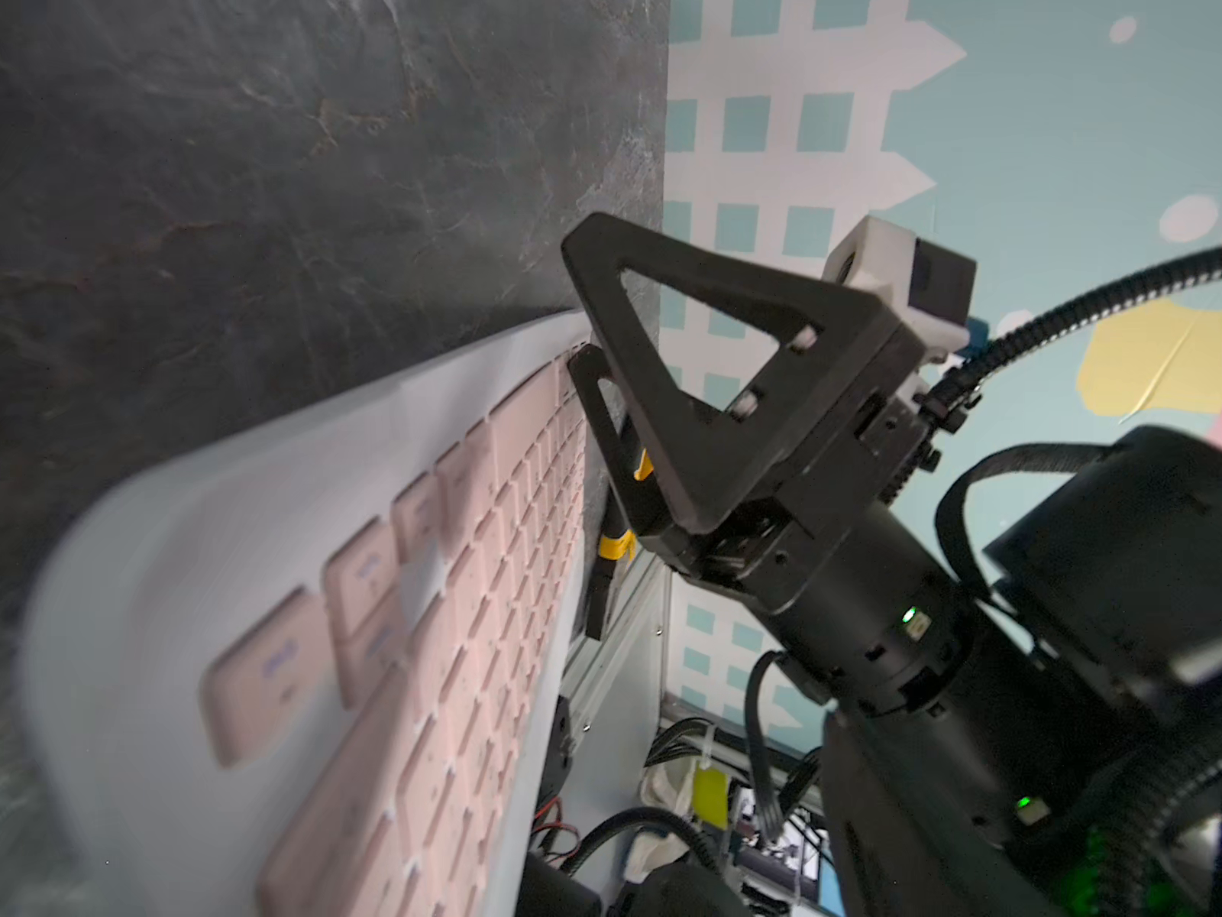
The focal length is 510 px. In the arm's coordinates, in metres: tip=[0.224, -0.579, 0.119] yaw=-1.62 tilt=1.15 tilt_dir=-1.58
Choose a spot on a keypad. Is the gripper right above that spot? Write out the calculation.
Keypad: pixel (480, 604)
Going straight down, the gripper lands at: (615, 735)
Error right in the image ≈ 0.017 m, after correcting for the viewing angle (in raw pixels, the point is left of the landing spot)
Error up in the image ≈ 0.000 m
Image right, in the arm's axes = (cos(yaw), sin(yaw)) = (cos(-1.62), sin(-1.62)) = (-0.049, -0.999)
Image up, in the arm's axes = (-sin(yaw), cos(yaw)) = (0.999, -0.049)
Move = error right × image right + error up × image up = 0.017 × (-0.049, -0.999) + 0.000 × (0.999, -0.049) = (-0.001, -0.017) m
New position = tip + move = (0.224, -0.579) + (-0.001, -0.017) = (0.223, -0.596) m
Length of the move = √((-0.001)² + (-0.017)²) = 0.017 m
Lined up (within 0.02 m)? 0.017 < 0.02, so yes
